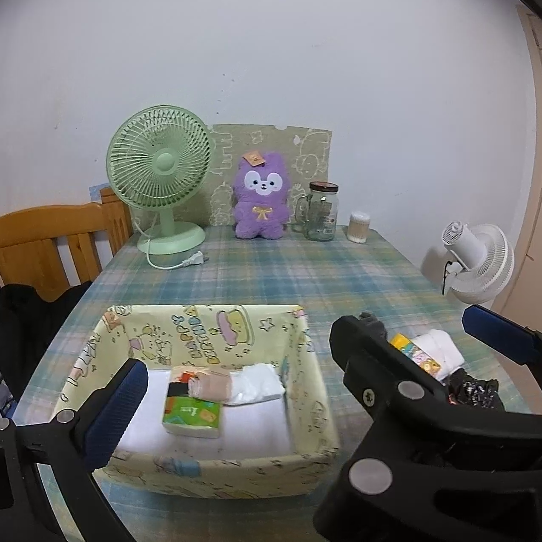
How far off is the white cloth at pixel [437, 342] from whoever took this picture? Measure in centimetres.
28.9
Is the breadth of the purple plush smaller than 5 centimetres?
no
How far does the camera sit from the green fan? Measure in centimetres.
41.3
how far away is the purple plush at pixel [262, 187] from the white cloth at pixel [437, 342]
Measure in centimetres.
48.8
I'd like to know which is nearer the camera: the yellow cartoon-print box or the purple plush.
yellow cartoon-print box
